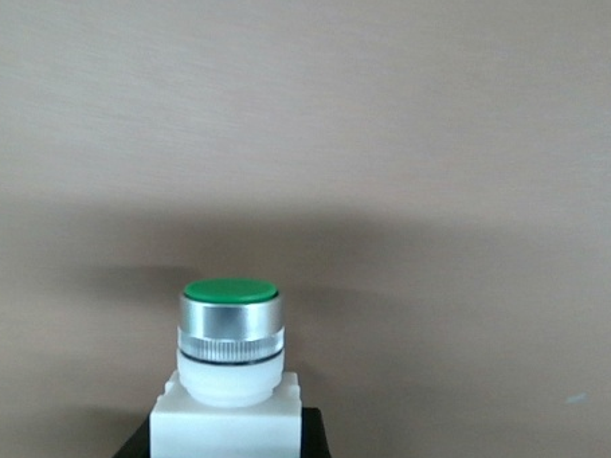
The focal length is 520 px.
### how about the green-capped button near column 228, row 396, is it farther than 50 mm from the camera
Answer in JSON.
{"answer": true}

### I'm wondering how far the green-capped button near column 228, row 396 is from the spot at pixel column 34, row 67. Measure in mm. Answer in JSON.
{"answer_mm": 113}

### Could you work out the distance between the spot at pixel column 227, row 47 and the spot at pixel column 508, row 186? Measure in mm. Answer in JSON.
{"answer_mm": 100}

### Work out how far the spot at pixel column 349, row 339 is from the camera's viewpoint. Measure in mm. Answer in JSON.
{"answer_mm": 172}

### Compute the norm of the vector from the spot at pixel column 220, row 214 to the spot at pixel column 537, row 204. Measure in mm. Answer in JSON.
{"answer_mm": 103}

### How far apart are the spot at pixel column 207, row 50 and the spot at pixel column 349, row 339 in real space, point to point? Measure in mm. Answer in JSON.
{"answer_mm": 102}

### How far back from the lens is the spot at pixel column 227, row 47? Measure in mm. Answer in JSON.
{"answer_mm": 158}

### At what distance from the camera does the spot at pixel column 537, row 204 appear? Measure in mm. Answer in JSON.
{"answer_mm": 176}

